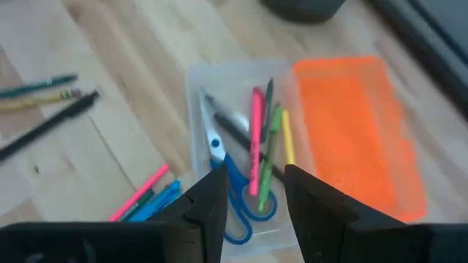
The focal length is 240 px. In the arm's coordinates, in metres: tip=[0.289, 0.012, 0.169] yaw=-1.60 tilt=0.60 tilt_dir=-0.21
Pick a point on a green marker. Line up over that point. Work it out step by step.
Green marker: at (270, 158)
Spot straight below the gripper: (224, 182)
Gap right in the picture ~ 0.053 m
Gap up in the picture ~ 0.029 m
Picture right, in the arm's axes = (cos(yaw), sin(yaw)) = (cos(-1.60), sin(-1.60)) = (-0.029, -1.000)
Picture up, in the arm's axes = (-sin(yaw), cos(yaw)) = (1.000, -0.029)
Move = gap right * picture right + gap up * picture up = 0.053 * (-0.029, -1.000) + 0.029 * (1.000, -0.029) = (0.027, -0.054) m
Target = tip + move = (0.289, 0.012) + (0.027, -0.054) = (0.316, -0.042) m
Length of the move = sqrt(0.027**2 + (-0.054)**2) = 0.060 m
Lined up before the move (within 0.02 m)? 0.060 >= 0.02, so no
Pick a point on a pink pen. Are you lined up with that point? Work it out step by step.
Pink pen: at (255, 139)
Spot straight below the gripper: (224, 182)
Gap right in the picture ~ 0.036 m
Gap up in the picture ~ 0.051 m
Picture right, in the arm's axes = (cos(yaw), sin(yaw)) = (cos(-1.60), sin(-1.60)) = (-0.029, -1.000)
Picture up, in the arm's axes = (-sin(yaw), cos(yaw)) = (1.000, -0.029)
Move = gap right * picture right + gap up * picture up = 0.036 * (-0.029, -1.000) + 0.051 * (1.000, -0.029) = (0.050, -0.037) m
Target = tip + move = (0.289, 0.012) + (0.050, -0.037) = (0.339, -0.025) m
Length of the move = sqrt(0.050**2 + (-0.037)**2) = 0.062 m
Lined up (within 0.02 m)? 0.062 >= 0.02, so no
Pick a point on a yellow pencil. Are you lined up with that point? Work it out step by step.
Yellow pencil: at (287, 139)
Spot straight below the gripper: (224, 182)
Gap right in the picture ~ 0.076 m
Gap up in the picture ~ 0.052 m
Picture right, in the arm's axes = (cos(yaw), sin(yaw)) = (cos(-1.60), sin(-1.60)) = (-0.029, -1.000)
Picture up, in the arm's axes = (-sin(yaw), cos(yaw)) = (1.000, -0.029)
Move = gap right * picture right + gap up * picture up = 0.076 * (-0.029, -1.000) + 0.052 * (1.000, -0.029) = (0.050, -0.078) m
Target = tip + move = (0.289, 0.012) + (0.050, -0.078) = (0.339, -0.066) m
Length of the move = sqrt(0.050**2 + (-0.078)**2) = 0.093 m
Lined up (within 0.02 m)? 0.093 >= 0.02, so no
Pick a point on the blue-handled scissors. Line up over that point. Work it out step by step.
Blue-handled scissors: at (233, 191)
Spot straight below the gripper: (224, 182)
Gap right in the picture ~ 0.010 m
Gap up in the picture ~ -0.010 m
Picture right, in the arm's axes = (cos(yaw), sin(yaw)) = (cos(-1.60), sin(-1.60)) = (-0.029, -1.000)
Picture up, in the arm's axes = (-sin(yaw), cos(yaw)) = (1.000, -0.029)
Move = gap right * picture right + gap up * picture up = 0.010 * (-0.029, -1.000) + (-0.010) * (1.000, -0.029) = (-0.010, -0.010) m
Target = tip + move = (0.289, 0.012) + (-0.010, -0.010) = (0.279, 0.002) m
Length of the move = sqrt((-0.010)**2 + (-0.010)**2) = 0.014 m
Lined up before the move (within 0.02 m)? 0.014 < 0.02, so yes
